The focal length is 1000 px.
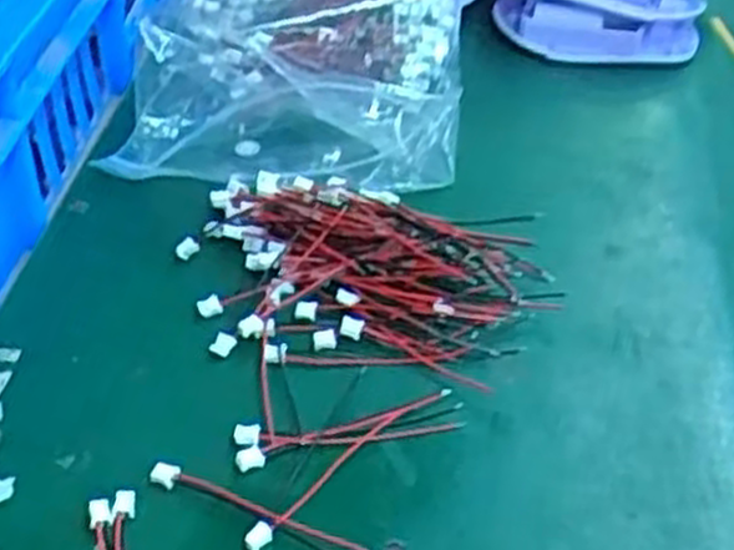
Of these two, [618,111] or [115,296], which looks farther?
[618,111]

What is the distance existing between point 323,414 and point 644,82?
239 mm

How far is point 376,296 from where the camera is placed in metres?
0.339

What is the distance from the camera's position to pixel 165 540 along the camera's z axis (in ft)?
0.909

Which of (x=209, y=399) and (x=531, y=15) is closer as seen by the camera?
(x=209, y=399)

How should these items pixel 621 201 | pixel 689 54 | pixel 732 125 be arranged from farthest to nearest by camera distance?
pixel 689 54 → pixel 732 125 → pixel 621 201

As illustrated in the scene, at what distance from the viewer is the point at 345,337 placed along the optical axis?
0.329 m

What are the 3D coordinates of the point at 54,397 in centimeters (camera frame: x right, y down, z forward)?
(-9.8, 3.8, 31.4)

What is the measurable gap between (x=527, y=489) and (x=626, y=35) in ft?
0.830

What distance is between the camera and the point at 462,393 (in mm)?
315

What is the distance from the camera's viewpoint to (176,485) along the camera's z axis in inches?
11.35

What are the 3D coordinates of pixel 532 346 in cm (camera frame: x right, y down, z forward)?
(5.5, 2.4, 32.9)

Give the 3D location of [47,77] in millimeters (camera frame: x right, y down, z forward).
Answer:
(-119, -73, 380)

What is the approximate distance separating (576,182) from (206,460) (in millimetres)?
187

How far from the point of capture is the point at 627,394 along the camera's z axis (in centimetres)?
31.8

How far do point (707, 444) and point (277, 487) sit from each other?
13.2 centimetres

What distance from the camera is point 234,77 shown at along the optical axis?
0.421 meters

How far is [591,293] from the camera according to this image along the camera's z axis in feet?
1.142

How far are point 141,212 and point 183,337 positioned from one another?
7.0 centimetres

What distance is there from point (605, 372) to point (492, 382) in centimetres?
3.8

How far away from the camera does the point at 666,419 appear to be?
0.310m

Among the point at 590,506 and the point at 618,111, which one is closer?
the point at 590,506

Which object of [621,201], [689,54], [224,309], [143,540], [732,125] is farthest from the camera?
[689,54]
